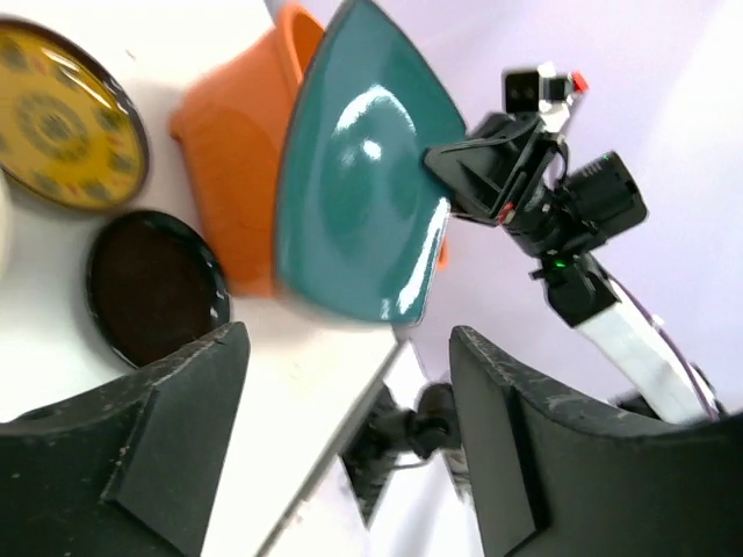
Q: What direction, left or right, puts the gripper in line with the yellow-patterned plate near 64,122? Reply in plain English.
A: Left, no doubt.
Q: Would the yellow-patterned plate near 64,122 remain out ahead of the end effector after it moves 200 mm forward? Answer yes or no.
A: yes
Q: fingers to the square dark teal plate near 354,197 how far
Reply in plain English.
A: 146 mm.
